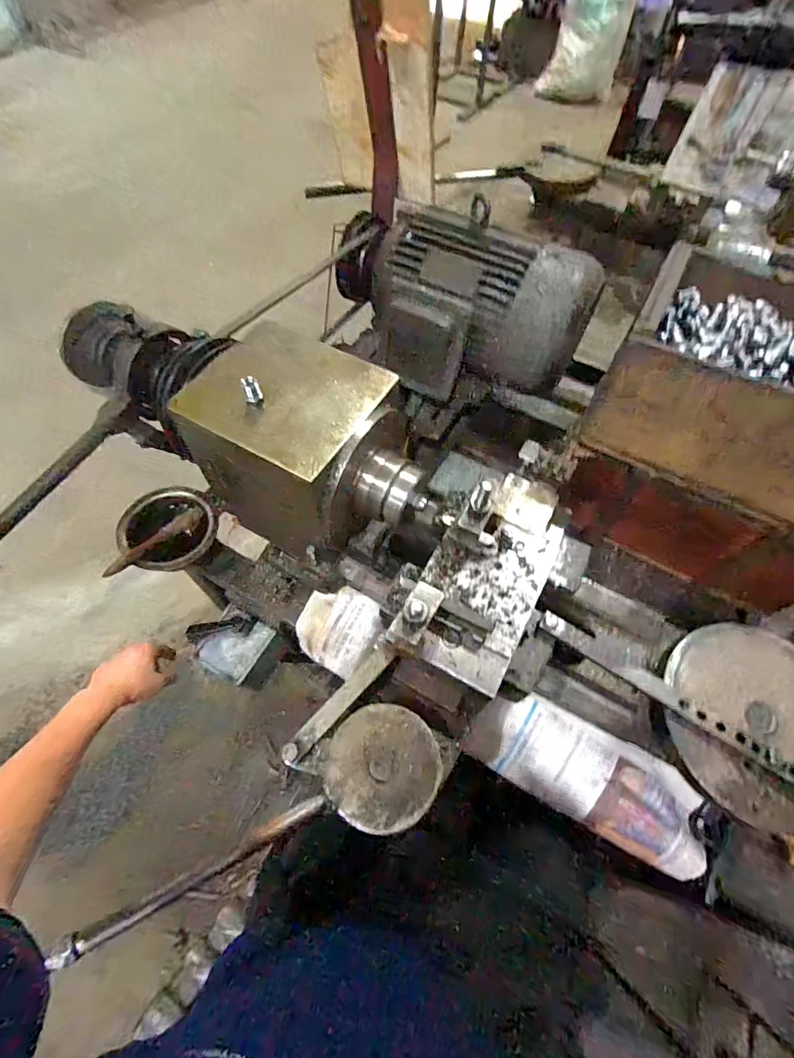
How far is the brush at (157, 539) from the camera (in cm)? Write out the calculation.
Opposite edges: (104, 578), (200, 510)
Actual size parallel to the image plane ≈ 16.6 cm
Apparent size = √((200 - 104)² + (578 - 510)²) = 118 px
Focal length ≈ 460 px
Distance = focal length × actual size / apparent size = 460 × 16.6 / 118 = 64.7 cm
